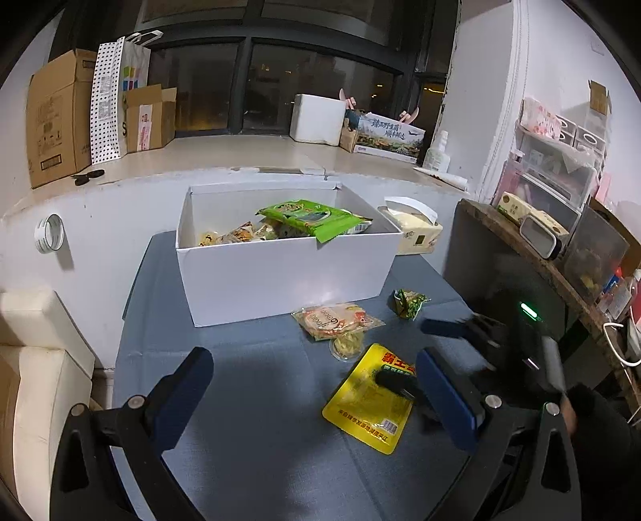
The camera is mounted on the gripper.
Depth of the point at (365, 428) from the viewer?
21.4cm.
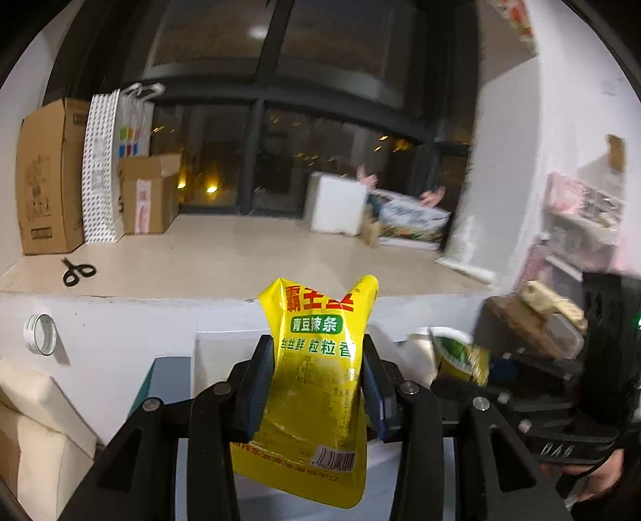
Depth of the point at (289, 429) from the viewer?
9.2cm.
